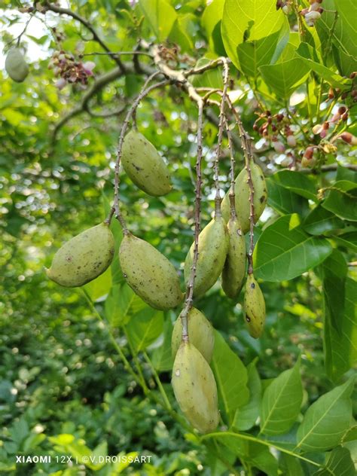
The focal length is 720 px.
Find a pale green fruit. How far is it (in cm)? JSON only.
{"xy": [195, 389], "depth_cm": 33.7}
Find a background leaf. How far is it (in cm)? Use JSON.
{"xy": [282, 402], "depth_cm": 49.8}
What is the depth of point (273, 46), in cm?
46.7
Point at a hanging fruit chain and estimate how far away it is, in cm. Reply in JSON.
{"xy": [201, 252], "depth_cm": 36.2}
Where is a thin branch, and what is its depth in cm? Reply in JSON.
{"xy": [196, 224], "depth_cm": 35.9}
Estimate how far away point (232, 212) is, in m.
0.38
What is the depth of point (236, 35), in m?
0.47
